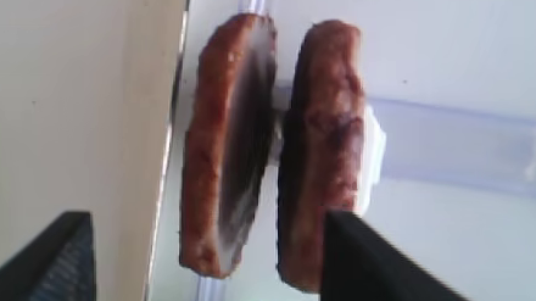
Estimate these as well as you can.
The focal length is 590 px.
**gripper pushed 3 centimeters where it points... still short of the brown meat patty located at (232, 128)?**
yes

